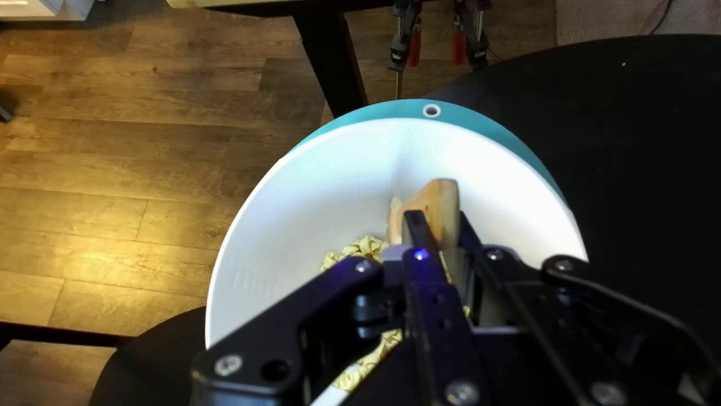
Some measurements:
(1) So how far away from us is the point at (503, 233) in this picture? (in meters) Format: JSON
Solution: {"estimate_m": 0.340}
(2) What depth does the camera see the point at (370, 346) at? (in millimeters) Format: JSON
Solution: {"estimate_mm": 126}
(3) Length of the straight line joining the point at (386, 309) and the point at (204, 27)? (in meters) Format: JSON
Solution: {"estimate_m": 1.818}
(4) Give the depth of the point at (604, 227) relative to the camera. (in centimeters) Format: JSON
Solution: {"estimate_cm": 45.4}
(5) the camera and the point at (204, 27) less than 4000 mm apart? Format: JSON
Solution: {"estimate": true}
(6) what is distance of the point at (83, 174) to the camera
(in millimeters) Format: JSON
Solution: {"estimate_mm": 1503}
